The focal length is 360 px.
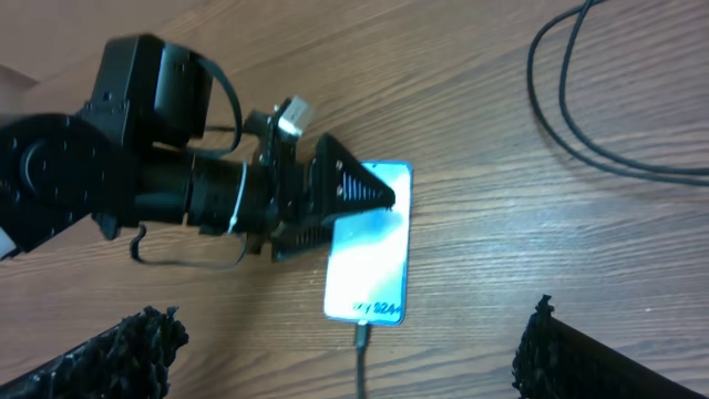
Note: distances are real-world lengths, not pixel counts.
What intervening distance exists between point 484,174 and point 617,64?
0.486 feet

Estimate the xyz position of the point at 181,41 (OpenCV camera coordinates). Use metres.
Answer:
(-0.280, -0.257, 0.588)

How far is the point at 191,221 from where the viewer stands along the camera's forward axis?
265mm

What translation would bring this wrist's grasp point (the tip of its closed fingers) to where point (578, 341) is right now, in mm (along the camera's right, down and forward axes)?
(47, -5, -21)

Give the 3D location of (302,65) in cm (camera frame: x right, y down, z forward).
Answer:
(-6.3, -17.1, 46.6)

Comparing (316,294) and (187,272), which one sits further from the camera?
(187,272)

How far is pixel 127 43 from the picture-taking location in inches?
9.03

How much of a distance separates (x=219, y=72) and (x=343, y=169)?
119 millimetres

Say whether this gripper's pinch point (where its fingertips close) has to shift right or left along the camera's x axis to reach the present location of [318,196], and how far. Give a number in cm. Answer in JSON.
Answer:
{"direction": "left", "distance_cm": 2.3}

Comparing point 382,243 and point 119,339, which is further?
point 382,243

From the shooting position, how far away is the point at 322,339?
1.196 feet

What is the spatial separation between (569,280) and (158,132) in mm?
334

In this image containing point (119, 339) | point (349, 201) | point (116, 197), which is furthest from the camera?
point (349, 201)

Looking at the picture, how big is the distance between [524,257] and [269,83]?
373 mm

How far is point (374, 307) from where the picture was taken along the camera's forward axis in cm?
34.3

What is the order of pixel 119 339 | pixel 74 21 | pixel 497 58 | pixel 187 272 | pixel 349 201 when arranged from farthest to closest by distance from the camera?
pixel 74 21, pixel 187 272, pixel 497 58, pixel 349 201, pixel 119 339

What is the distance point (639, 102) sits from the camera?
0.991 feet

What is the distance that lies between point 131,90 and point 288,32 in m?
0.314

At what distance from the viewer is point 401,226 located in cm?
35.2

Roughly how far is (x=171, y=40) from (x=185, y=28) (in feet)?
0.110

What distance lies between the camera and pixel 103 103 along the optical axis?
0.230 metres

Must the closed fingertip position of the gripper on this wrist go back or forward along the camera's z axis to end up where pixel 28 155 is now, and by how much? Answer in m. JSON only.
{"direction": "forward", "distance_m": 0.075}

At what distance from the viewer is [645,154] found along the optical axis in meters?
0.291

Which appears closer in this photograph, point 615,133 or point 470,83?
point 615,133

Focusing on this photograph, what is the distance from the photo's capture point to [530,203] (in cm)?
31.8

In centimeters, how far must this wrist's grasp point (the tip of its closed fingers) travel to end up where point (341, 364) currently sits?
28.6

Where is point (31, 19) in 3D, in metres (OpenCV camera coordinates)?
(-0.540, -0.301, 0.603)
